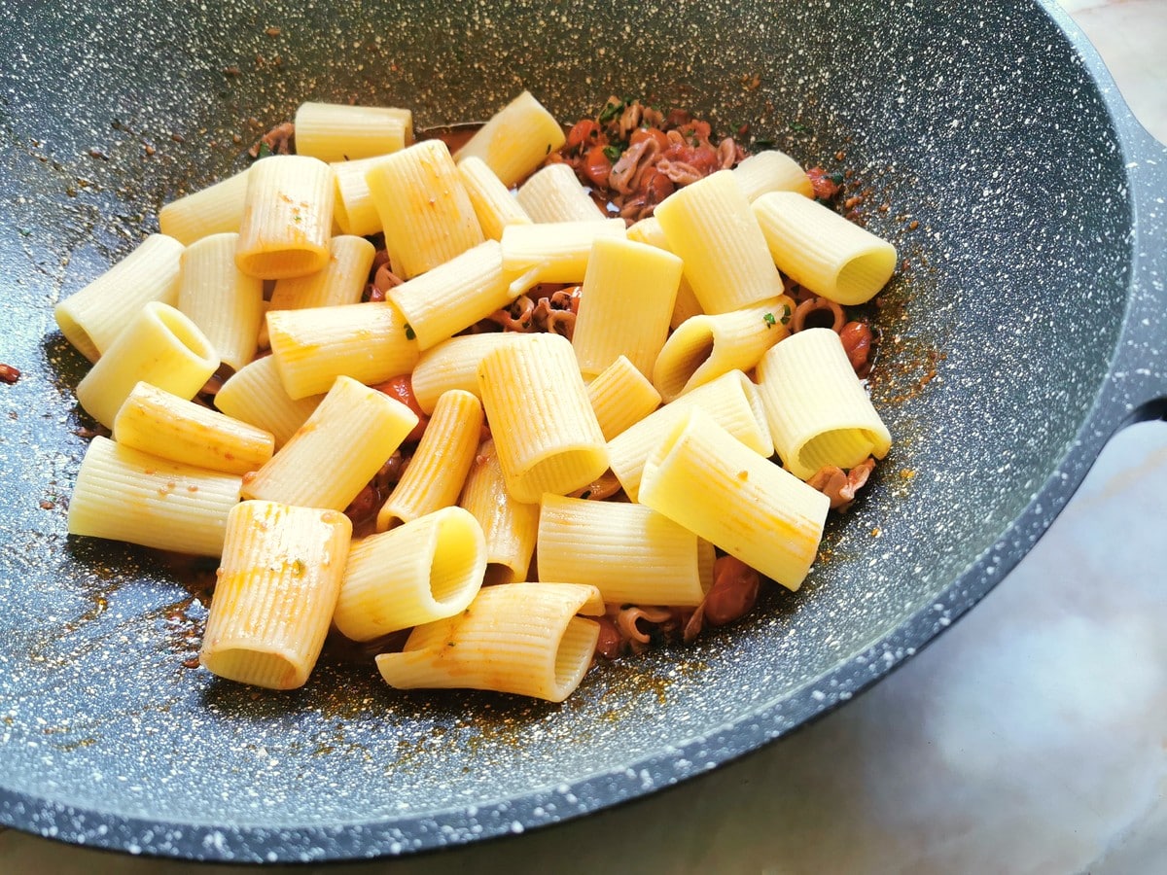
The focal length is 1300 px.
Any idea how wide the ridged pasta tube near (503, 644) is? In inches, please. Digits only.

1.0

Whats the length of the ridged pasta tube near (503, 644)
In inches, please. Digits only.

2.0

